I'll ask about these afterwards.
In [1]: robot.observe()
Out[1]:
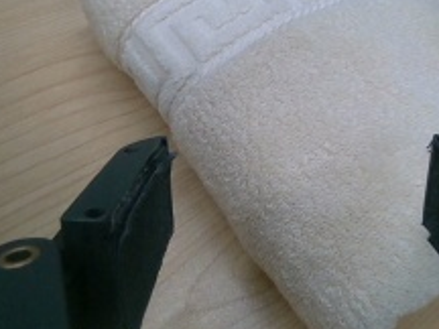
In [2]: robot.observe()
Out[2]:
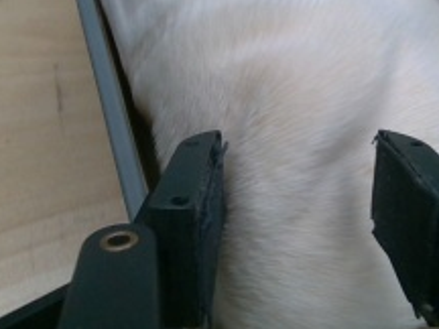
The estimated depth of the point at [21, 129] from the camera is 21.0 centimeters.
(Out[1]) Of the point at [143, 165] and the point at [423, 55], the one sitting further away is the point at [423, 55].
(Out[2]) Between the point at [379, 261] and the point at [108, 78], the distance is 8.7 centimeters.
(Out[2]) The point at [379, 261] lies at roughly 12.2 centimeters from the camera.
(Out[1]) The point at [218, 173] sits 14.4 centimeters from the camera.
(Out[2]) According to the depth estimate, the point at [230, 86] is 15.5 centimeters from the camera.
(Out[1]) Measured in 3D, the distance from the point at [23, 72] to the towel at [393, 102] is 16.2 centimeters.
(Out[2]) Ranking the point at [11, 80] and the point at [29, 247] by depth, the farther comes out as the point at [11, 80].
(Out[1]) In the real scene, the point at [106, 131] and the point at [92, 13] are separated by 5.1 centimeters, point to point.
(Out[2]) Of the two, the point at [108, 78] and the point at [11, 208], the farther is the point at [11, 208].
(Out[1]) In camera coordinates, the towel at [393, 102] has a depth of 14.3 centimeters.
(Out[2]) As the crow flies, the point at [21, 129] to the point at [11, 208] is 3.9 centimeters.
